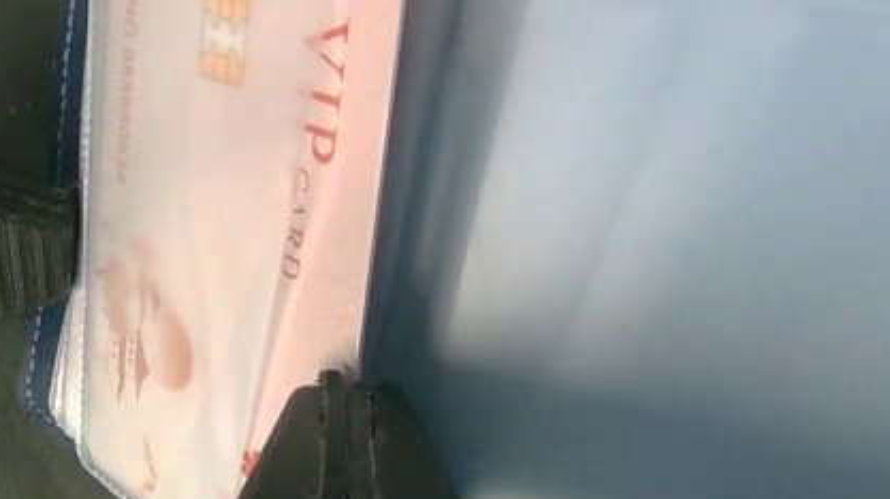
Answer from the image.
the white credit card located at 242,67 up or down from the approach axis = Up.
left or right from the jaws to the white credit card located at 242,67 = Left.
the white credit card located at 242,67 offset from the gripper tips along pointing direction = 2.6 cm.
